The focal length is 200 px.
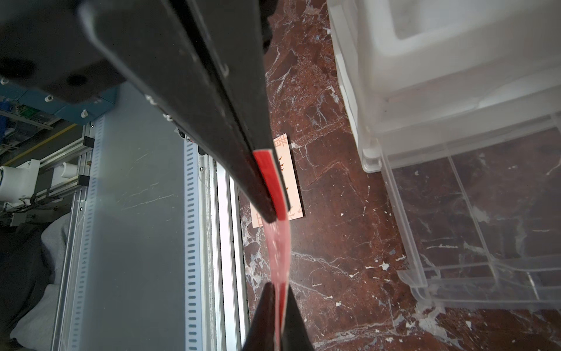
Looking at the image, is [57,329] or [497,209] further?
[57,329]

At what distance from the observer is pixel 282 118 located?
14.84 inches

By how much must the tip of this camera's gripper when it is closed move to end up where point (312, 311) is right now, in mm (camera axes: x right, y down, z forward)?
(56, 136, 198)

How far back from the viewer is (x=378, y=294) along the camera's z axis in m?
0.266

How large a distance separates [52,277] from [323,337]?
92.0 centimetres

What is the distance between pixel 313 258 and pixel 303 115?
0.230 meters

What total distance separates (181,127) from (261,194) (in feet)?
0.115

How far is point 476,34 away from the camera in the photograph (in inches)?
3.43

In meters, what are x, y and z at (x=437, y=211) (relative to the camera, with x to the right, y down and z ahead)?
(0.214, 0.043, 0.258)

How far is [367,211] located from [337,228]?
50mm

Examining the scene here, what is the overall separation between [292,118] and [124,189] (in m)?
0.474

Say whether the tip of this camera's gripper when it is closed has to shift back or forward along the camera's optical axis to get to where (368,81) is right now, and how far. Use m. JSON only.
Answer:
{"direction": "forward", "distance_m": 0.023}

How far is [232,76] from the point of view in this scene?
6.1 centimetres

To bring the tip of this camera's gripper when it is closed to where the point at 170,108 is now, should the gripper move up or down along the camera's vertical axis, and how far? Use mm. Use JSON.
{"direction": "up", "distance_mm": 69}

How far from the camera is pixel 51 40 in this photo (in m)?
0.051

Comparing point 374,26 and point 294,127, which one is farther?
point 294,127

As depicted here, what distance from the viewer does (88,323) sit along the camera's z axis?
47.8 cm

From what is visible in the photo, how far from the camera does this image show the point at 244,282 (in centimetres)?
34.7

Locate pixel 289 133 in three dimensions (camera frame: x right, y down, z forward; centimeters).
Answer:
(2.8, -7.4, 36.5)

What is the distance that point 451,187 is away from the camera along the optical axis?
257 mm

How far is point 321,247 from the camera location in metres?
0.305

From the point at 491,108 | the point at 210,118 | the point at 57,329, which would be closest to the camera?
the point at 210,118

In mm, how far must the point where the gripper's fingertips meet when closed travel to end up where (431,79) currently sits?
135

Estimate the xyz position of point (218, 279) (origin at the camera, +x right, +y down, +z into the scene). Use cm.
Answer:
(-10.1, 17.6, 36.1)

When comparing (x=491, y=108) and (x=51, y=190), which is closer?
(x=491, y=108)

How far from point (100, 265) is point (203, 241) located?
33.5 cm

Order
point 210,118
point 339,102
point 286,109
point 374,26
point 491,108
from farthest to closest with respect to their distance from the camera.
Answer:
point 286,109
point 339,102
point 491,108
point 374,26
point 210,118
